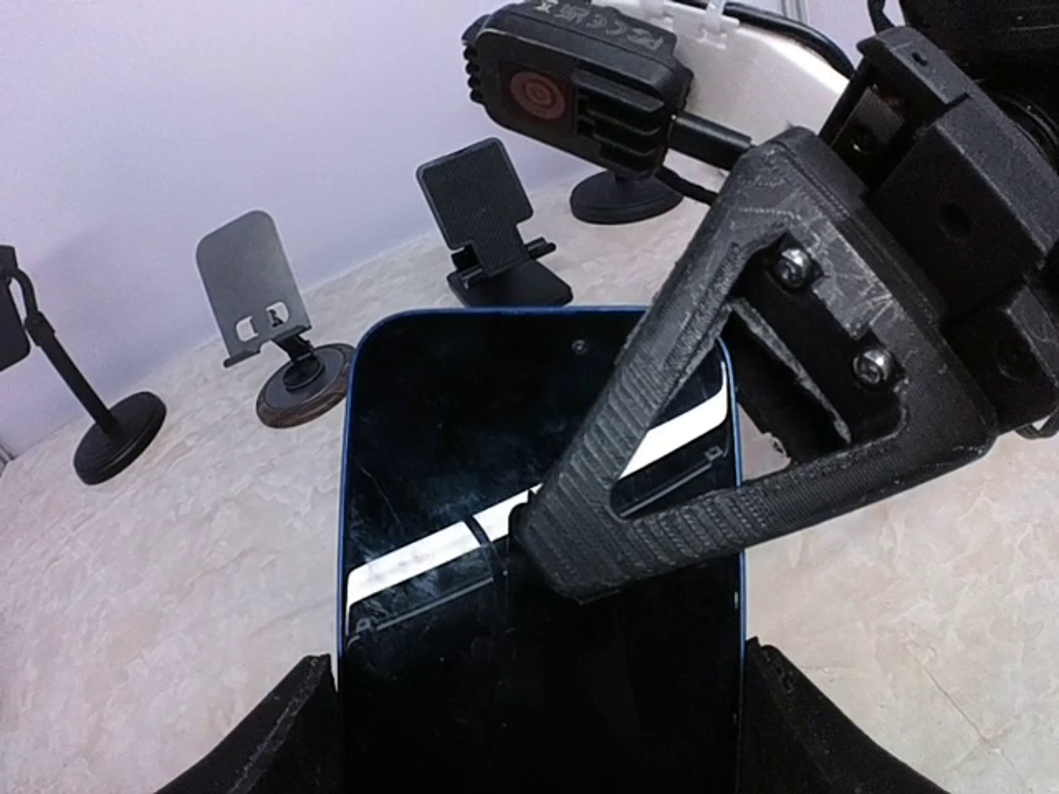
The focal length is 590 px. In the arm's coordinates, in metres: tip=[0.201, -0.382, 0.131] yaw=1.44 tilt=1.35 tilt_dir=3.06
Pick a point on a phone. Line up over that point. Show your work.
Phone: at (483, 682)
Where the gripper would land: (538, 686)
Error right in the picture: about -0.008 m
Error up in the picture: about -0.002 m
Picture right, in the arm's axes = (cos(yaw), sin(yaw)) = (cos(1.44), sin(1.44)) = (0.130, 0.991)
Picture up, in the arm's axes = (-sin(yaw), cos(yaw)) = (-0.991, 0.130)
Move = error right * picture right + error up * picture up = -0.008 * (0.130, 0.991) + (-0.002) * (-0.991, 0.130) = (0.001, -0.008) m
Target = tip + move = (0.201, -0.382) + (0.001, -0.008) = (0.202, -0.390) m
Length of the move = sqrt(0.001^2 + (-0.008)^2) = 0.008 m
Lined up before moving (within 0.02 m)? 0.008 < 0.02, so yes
